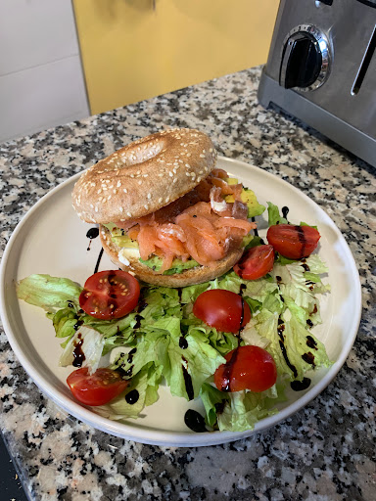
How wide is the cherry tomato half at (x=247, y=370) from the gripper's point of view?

36mm

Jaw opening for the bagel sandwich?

112mm

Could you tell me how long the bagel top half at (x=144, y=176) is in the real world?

106mm

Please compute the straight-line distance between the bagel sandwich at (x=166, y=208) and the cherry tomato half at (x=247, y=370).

143mm

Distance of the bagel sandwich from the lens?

404mm

